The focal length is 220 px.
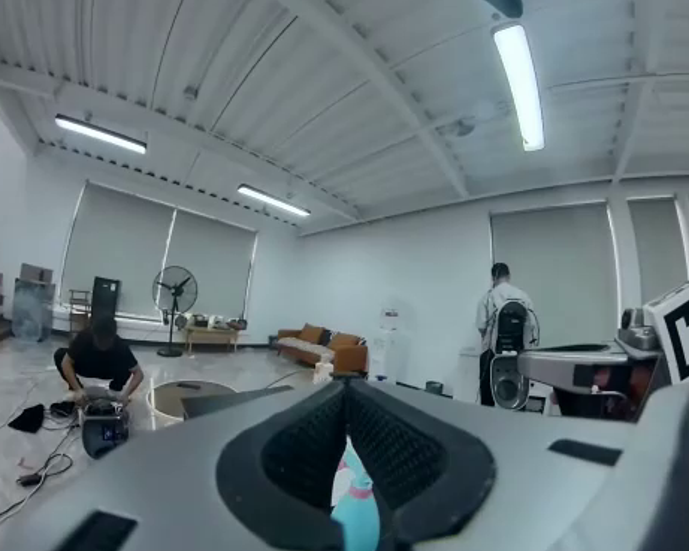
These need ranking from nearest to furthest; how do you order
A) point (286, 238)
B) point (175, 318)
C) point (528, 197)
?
point (528, 197)
point (175, 318)
point (286, 238)

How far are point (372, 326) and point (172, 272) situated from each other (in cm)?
330.4

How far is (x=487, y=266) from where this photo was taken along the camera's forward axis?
2560mm

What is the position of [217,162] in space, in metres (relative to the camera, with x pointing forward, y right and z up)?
(2.650, -1.758, 1.562)

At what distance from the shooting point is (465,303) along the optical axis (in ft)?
8.822

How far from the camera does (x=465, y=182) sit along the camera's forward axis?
2516mm

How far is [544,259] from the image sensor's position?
2182 millimetres

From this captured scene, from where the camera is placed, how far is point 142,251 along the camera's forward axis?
118.02 inches

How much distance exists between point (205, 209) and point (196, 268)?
3.619 ft

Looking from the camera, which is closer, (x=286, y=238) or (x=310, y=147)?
(x=310, y=147)

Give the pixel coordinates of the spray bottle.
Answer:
(357, 515)

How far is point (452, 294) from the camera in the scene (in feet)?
9.230

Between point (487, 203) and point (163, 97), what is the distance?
3.907 metres

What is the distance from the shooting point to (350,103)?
165.1 centimetres

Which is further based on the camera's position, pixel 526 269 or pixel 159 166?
pixel 159 166

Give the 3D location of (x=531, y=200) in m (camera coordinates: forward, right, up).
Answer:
(2.252, 2.326, 0.905)

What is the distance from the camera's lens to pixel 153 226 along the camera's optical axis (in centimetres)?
311.9

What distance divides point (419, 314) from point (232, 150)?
3.220 meters
